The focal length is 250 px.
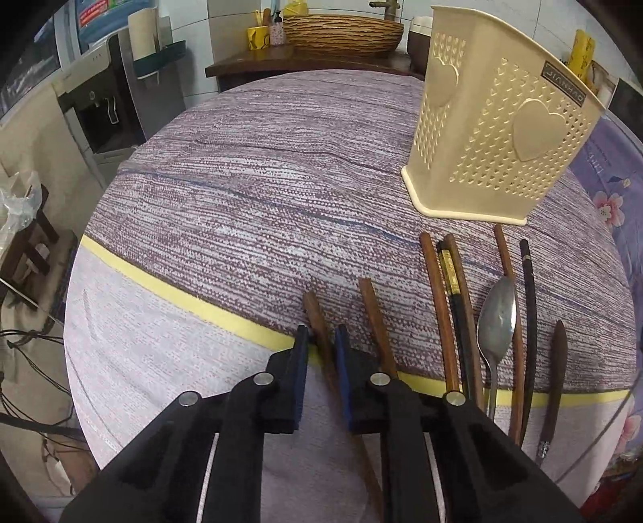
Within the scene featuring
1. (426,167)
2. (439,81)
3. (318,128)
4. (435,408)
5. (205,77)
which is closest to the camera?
(435,408)

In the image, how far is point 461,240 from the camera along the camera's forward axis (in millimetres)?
165

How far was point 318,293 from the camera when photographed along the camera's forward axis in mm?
141

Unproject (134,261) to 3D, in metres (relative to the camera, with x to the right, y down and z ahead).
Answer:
(-0.143, -0.007, 0.149)

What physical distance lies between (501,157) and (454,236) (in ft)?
0.234

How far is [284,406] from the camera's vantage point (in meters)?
0.069

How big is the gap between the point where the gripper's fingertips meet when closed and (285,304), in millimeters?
26

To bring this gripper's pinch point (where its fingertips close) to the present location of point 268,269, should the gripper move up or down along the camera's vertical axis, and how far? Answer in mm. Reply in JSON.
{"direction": "up", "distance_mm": 35}

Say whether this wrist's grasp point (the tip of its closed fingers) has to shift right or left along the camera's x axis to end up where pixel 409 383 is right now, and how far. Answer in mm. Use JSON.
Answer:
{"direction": "right", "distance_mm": 47}

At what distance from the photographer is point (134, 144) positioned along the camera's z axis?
21.53 inches

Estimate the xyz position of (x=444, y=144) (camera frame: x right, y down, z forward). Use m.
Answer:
(0.077, -0.079, 0.127)

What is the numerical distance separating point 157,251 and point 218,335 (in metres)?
0.086

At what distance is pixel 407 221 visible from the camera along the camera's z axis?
17.2 centimetres

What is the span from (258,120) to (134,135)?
2.084 feet

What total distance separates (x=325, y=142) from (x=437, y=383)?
22.2cm

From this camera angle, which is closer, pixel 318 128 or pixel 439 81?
pixel 439 81

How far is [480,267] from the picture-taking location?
15.4cm

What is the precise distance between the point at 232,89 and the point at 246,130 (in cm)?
19.2

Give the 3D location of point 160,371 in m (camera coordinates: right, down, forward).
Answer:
(-0.094, 0.059, 0.112)

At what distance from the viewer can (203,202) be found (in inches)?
6.87

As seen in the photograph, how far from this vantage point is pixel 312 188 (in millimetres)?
183

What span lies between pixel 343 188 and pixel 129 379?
0.205 m

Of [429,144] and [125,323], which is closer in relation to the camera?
[125,323]

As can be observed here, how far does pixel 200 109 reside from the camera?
28.1 cm

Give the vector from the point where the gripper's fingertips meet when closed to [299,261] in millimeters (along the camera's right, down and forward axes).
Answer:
(-14, -40, 21)

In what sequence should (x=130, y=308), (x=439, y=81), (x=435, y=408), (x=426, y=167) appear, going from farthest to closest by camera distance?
(x=426, y=167) > (x=130, y=308) > (x=439, y=81) > (x=435, y=408)

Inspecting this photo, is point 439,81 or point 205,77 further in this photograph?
point 205,77
